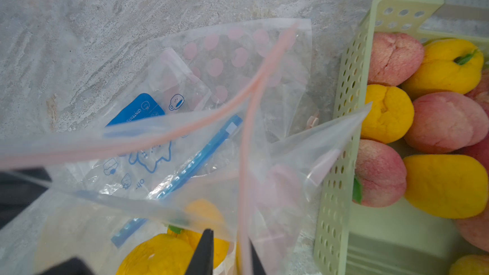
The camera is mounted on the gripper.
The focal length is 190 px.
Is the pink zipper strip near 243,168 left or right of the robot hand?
right
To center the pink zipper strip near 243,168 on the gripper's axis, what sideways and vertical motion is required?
right by 21mm, then down by 67mm
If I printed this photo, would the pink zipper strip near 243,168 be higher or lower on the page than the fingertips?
higher
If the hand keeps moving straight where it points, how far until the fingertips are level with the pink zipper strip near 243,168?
around 147mm
